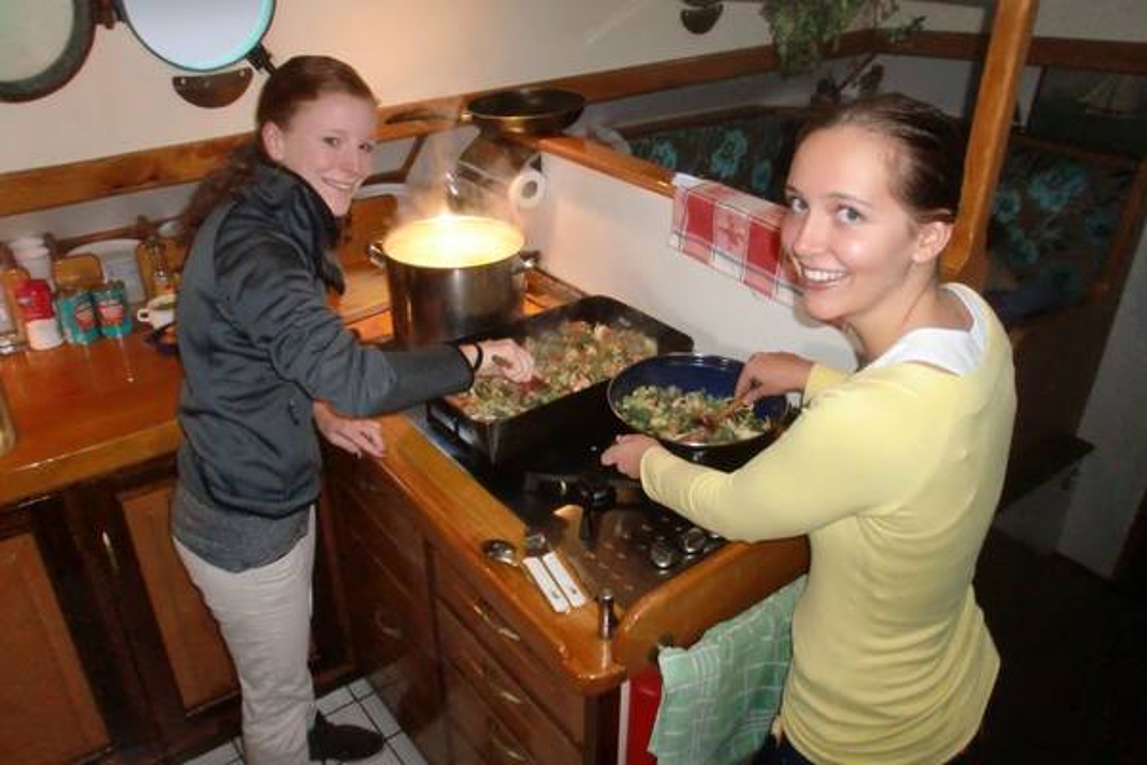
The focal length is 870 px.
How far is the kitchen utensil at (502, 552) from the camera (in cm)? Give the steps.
Endpoints: (481, 545), (518, 558)
Actual size: about 6.6 cm
Size in pixels = sqrt((518 - 481)^2 + (558 - 545)^2) = 39 px
Distance = focal length * actual size / size in pixels = 870 * 6.6 / 39 = 147.2 cm
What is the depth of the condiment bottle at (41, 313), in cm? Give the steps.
Endpoints: (29, 277), (45, 350)
Actual size: about 18.6 cm
Size in pixels = sqrt((45 - 29)^2 + (350 - 277)^2) = 75 px
Distance = focal length * actual size / size in pixels = 870 * 18.6 / 75 = 215.8 cm
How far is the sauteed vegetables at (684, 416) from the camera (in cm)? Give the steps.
Endpoints: (616, 406), (772, 429)
Actual size: about 31.2 cm
Size in pixels = sqrt((772 - 616)^2 + (429 - 406)^2) = 158 px
Distance = focal length * actual size / size in pixels = 870 * 31.2 / 158 = 171.8 cm
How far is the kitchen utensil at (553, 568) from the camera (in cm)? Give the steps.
Endpoints: (526, 535), (579, 608)
Actual size: about 15.1 cm
Size in pixels = sqrt((579 - 526)^2 + (608 - 535)^2) = 90 px
Distance = focal length * actual size / size in pixels = 870 * 15.1 / 90 = 146.0 cm
